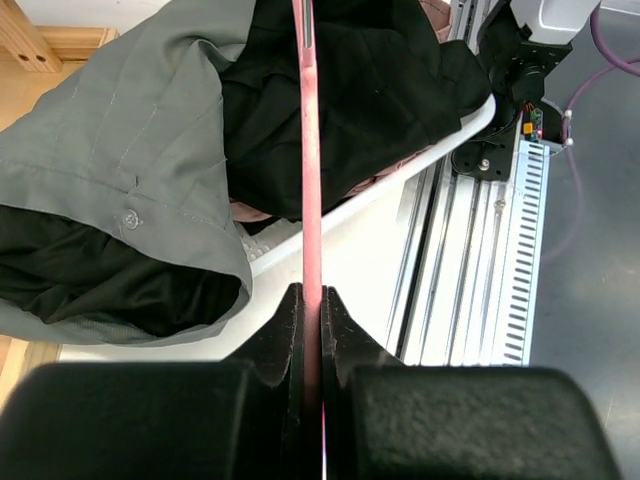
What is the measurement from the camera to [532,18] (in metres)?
0.35

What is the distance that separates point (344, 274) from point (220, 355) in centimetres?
16.0

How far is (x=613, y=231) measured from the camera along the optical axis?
1.519 ft

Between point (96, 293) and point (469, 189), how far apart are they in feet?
1.36

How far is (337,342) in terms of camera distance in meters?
0.09

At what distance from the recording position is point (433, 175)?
493mm

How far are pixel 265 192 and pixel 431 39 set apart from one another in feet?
0.68

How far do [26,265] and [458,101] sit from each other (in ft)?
1.35

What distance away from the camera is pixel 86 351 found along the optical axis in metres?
0.41

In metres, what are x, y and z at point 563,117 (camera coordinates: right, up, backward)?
(0.322, 0.168, -0.513)

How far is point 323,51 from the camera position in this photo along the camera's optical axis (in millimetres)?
392

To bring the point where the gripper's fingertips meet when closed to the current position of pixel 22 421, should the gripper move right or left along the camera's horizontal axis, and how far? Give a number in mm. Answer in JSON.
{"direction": "left", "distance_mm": 22}

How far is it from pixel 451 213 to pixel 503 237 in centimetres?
6.6

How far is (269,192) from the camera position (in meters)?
0.36

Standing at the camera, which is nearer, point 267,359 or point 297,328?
point 267,359

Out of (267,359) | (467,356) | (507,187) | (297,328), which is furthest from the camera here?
(507,187)

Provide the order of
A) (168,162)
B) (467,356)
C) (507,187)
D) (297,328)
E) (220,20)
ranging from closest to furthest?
(297,328)
(168,162)
(220,20)
(467,356)
(507,187)

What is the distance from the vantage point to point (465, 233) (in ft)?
1.51

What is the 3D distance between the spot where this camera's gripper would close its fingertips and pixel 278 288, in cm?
29.3

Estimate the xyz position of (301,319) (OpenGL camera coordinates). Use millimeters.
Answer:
(-5, -20, -104)

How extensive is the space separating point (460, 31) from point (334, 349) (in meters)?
0.64

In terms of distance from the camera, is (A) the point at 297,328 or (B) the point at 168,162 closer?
(A) the point at 297,328

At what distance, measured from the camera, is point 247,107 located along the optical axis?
1.258ft

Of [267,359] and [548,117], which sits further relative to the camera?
[548,117]

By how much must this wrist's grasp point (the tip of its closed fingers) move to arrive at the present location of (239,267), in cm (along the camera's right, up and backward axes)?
(-5.8, 0.2, -13.3)

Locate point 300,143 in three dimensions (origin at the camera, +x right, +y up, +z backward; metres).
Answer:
(-0.020, 0.093, -0.362)

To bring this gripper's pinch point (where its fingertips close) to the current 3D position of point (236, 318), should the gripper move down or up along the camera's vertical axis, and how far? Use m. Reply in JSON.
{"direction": "down", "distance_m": 0.062}
